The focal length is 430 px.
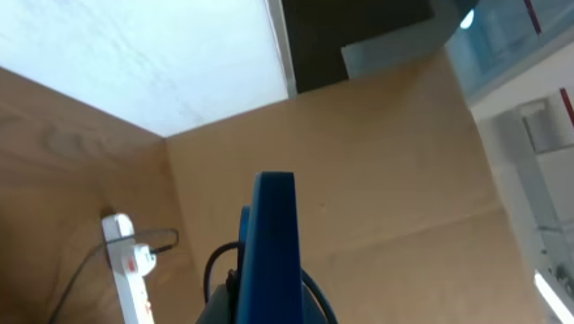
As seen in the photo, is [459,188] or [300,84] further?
[300,84]

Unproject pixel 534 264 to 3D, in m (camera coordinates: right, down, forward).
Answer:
(1.818, 0.754, 3.206)

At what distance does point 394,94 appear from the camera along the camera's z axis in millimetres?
1064

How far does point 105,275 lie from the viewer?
0.645 m

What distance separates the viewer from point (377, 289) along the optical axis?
1030 mm

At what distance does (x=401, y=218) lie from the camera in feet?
3.411

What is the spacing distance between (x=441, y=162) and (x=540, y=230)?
2602 mm

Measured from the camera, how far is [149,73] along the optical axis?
70.0 centimetres

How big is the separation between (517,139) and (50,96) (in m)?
3.333

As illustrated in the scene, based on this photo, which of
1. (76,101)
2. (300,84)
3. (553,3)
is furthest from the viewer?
(553,3)

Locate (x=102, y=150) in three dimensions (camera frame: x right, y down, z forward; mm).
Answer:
(-337, -20, 757)

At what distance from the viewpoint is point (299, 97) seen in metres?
1.100

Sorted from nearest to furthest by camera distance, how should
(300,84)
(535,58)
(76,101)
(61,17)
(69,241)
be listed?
(61,17), (69,241), (76,101), (300,84), (535,58)

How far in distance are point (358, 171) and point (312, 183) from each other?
11.7cm

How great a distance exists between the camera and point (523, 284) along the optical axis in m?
0.992

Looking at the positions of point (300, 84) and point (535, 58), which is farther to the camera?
point (535, 58)

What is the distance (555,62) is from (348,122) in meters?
1.858

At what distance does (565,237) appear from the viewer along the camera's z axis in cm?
280.8

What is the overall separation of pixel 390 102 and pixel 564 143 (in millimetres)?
2464

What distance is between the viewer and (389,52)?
1.100 metres

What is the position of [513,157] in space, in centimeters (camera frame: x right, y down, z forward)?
(172.3, -3.6, 330.8)

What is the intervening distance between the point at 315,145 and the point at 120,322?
2.025ft

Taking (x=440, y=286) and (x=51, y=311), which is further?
(x=440, y=286)
